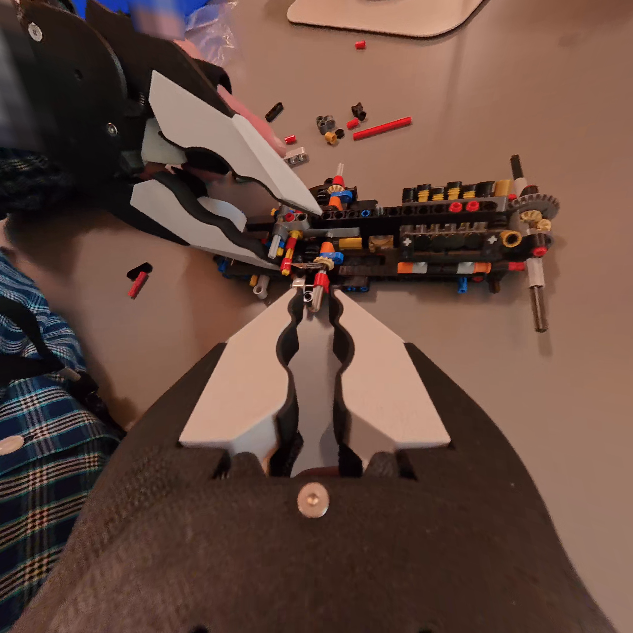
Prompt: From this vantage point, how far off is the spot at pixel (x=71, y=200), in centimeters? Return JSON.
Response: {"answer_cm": 31.4}

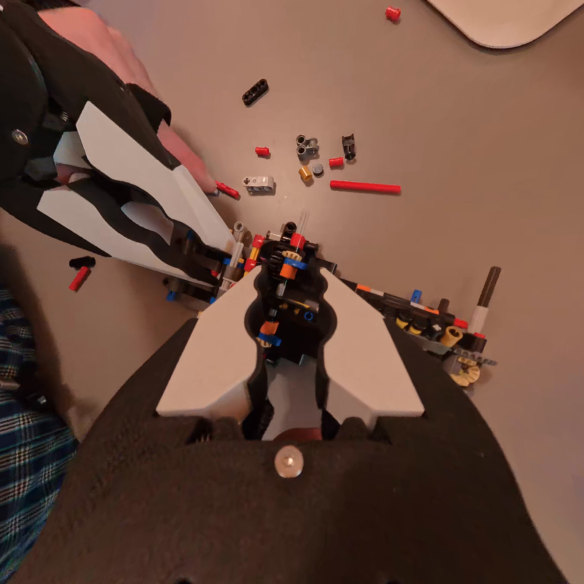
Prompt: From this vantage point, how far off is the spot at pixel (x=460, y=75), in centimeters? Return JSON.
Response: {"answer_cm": 16.6}

